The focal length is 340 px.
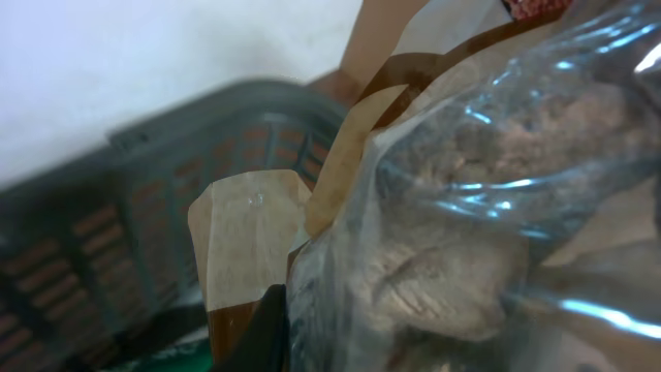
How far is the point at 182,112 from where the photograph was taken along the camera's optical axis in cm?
24.7

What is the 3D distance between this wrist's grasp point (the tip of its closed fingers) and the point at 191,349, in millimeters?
244

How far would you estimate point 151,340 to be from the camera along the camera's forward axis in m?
0.36

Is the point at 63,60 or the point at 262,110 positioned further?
the point at 63,60

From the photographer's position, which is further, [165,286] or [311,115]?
[165,286]

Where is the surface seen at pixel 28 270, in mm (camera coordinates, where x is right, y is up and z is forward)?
(-194, -53, 211)

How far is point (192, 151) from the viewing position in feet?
0.87

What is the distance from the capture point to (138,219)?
261 mm

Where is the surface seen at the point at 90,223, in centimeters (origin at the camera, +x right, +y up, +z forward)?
(-16.8, -2.6, 23.0)

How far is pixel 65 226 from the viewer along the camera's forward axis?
0.22 m

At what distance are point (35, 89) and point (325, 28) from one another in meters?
0.55

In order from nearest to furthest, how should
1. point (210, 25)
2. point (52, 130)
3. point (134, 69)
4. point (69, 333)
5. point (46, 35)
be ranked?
1. point (69, 333)
2. point (46, 35)
3. point (52, 130)
4. point (134, 69)
5. point (210, 25)

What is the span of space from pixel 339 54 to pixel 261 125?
651 mm

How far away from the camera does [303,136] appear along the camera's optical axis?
12.65 inches

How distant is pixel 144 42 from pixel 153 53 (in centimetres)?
2.1

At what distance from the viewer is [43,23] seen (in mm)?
319

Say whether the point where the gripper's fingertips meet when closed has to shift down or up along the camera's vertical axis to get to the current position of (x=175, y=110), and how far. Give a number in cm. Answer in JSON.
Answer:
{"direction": "up", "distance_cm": 9.0}

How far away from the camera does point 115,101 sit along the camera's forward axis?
16.97 inches

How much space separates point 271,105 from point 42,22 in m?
0.23

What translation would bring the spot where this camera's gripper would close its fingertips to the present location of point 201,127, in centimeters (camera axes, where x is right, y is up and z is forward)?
(-10.3, 8.0, 16.8)

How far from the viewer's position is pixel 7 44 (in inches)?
12.06

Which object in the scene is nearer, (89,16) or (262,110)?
(262,110)

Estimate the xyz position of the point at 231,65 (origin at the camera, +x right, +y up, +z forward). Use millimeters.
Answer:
(-174, 207, 571)

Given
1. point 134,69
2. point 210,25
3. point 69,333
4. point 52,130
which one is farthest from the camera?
point 210,25

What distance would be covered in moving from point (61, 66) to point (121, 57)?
0.07 m

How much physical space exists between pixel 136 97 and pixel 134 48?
0.07m

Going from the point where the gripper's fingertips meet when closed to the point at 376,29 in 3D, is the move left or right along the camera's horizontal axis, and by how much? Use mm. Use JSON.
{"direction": "right", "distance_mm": 105}
